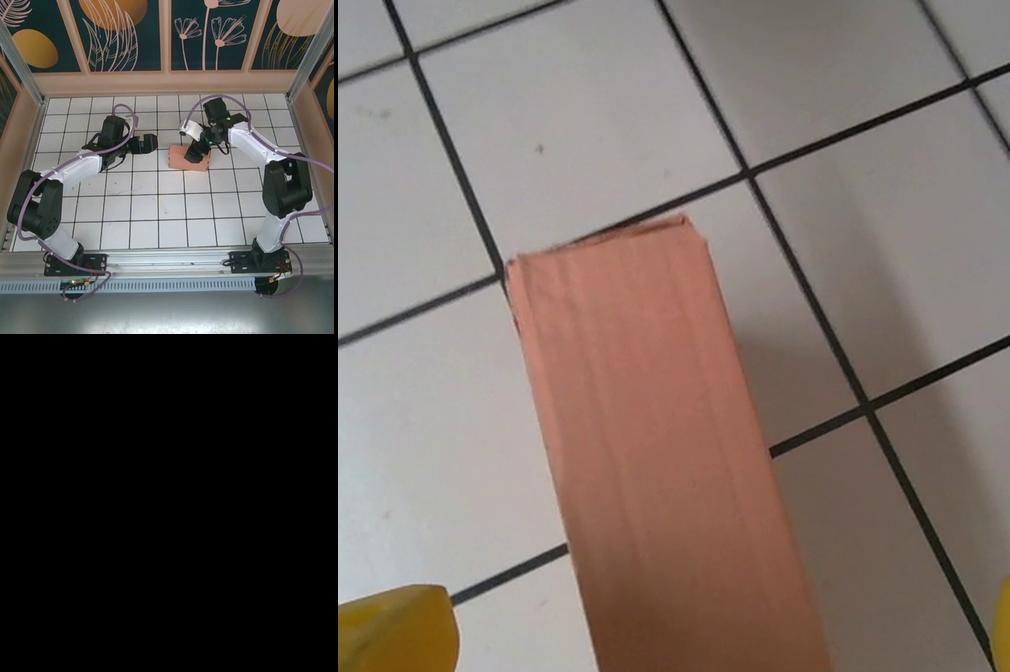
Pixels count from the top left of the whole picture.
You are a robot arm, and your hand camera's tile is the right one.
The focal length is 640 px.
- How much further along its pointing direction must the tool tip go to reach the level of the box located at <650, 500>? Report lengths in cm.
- ~3.0 centimetres
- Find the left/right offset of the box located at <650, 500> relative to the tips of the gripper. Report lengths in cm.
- 1.3 centimetres to the left
